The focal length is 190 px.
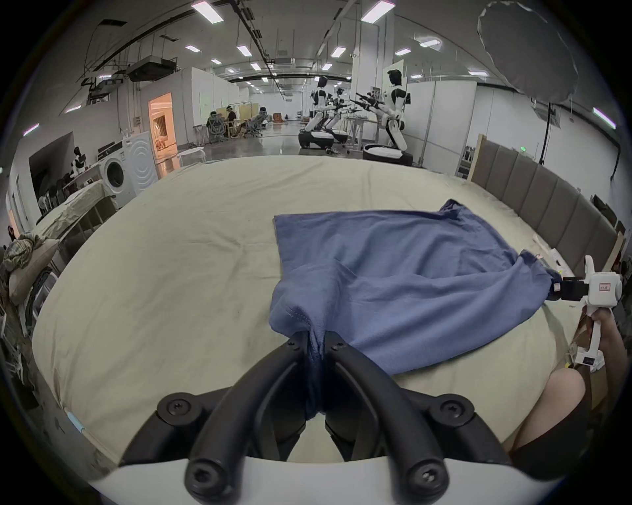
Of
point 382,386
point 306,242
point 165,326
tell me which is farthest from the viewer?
point 306,242

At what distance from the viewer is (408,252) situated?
11.64 inches

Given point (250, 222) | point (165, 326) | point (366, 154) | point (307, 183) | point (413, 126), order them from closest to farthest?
point (165, 326) < point (250, 222) < point (307, 183) < point (366, 154) < point (413, 126)

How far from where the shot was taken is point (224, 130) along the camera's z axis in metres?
5.147

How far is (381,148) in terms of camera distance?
225.7 cm

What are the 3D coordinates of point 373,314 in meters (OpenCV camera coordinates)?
(0.061, 0.064, 0.185)

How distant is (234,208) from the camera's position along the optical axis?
1.337ft

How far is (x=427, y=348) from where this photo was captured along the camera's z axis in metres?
0.149

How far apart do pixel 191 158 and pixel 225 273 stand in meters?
1.881

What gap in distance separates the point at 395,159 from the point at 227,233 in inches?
101.97

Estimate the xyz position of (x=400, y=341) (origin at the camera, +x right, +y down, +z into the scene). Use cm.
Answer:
(8.1, 8.5, 15.5)

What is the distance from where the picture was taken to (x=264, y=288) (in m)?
0.239

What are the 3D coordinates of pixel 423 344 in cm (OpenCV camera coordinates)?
(10.6, 9.0, 15.1)

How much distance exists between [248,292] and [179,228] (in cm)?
26.3

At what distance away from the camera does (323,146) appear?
3.356 m

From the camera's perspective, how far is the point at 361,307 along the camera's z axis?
19.2 centimetres

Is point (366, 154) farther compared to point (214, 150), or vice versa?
point (214, 150)

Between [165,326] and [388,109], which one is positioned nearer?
[165,326]

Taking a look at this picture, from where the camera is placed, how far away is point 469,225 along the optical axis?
395mm

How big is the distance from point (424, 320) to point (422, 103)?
4201 millimetres

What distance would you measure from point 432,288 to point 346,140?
5.233 metres

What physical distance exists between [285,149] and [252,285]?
4.214 m

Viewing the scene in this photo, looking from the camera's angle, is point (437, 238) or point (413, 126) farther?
point (413, 126)
